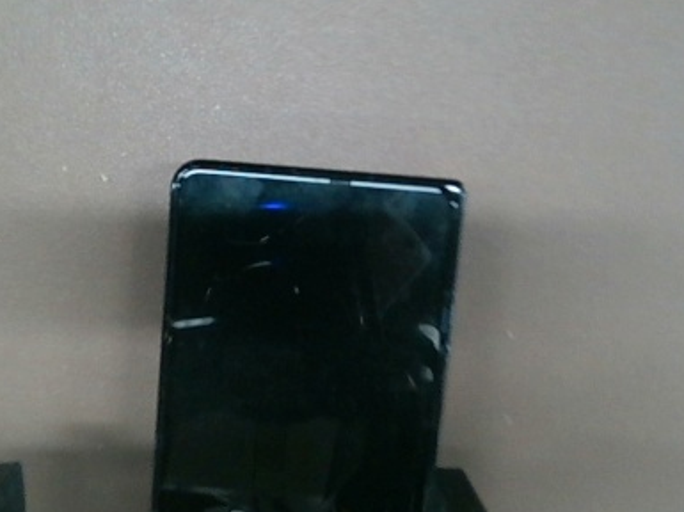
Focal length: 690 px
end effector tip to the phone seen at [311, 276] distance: 5.4 cm
